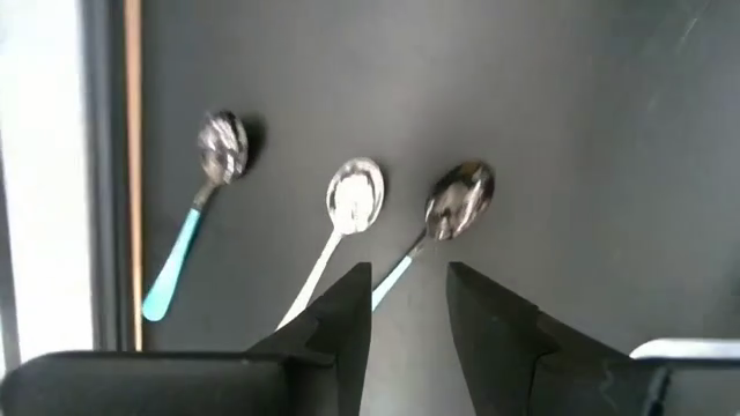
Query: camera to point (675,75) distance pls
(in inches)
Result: It's about 8.3 in away.
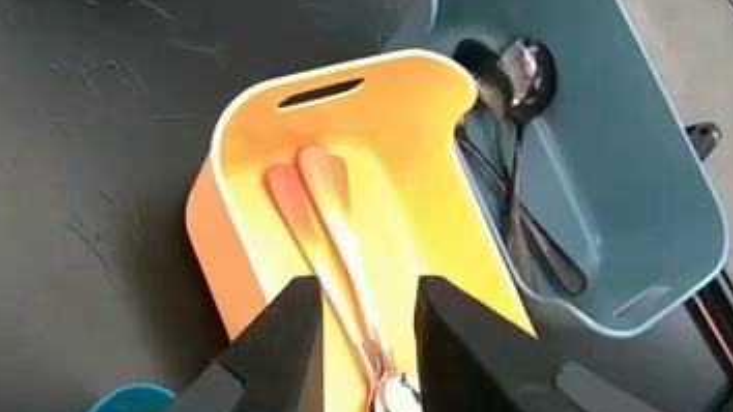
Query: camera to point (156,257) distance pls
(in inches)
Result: It's about 11.8 in away.
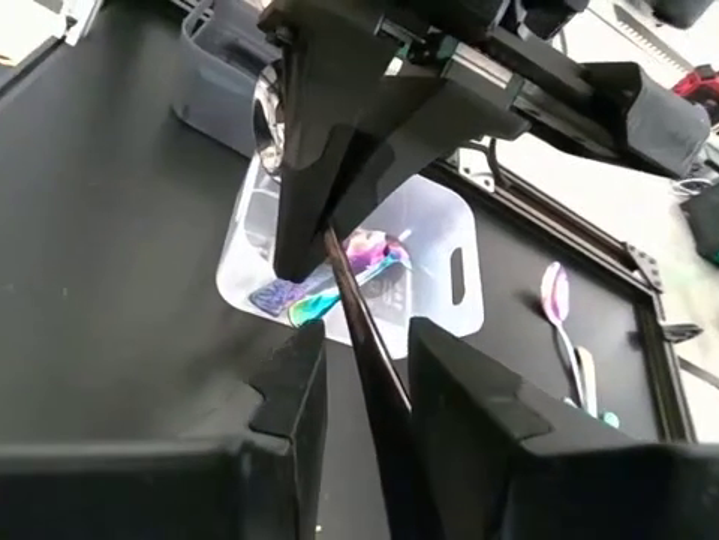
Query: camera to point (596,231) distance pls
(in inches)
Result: It's about 26.8 in away.
